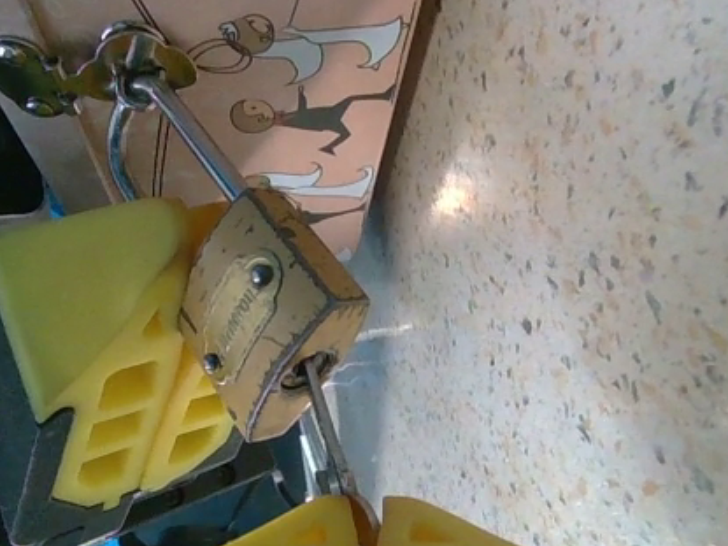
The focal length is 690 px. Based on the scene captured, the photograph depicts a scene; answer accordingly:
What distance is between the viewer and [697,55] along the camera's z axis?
0.250 feet

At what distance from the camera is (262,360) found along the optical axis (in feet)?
0.341

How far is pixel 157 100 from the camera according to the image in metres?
0.133

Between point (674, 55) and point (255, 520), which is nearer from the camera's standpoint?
point (674, 55)

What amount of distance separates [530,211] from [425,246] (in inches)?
2.78

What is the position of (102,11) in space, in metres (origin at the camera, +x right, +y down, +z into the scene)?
(-0.047, -0.047, 0.124)

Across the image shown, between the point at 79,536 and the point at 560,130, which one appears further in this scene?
the point at 79,536

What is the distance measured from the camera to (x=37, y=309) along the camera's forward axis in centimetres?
11.0

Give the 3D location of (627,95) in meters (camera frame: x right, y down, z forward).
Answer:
(0.034, -0.023, 0.090)

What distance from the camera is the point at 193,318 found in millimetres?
113

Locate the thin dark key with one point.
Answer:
(323,423)

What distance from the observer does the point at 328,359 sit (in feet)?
0.351

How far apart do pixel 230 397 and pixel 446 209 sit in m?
0.081

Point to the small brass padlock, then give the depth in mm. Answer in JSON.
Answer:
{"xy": [267, 313], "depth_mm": 103}

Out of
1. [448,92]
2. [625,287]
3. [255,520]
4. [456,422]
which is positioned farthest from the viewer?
[255,520]

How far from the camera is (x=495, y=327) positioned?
0.485 ft

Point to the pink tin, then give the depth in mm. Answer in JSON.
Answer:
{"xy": [323, 11], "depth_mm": 137}

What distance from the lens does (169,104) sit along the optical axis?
132 mm

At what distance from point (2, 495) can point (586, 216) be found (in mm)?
114

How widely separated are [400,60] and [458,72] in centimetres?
1.5
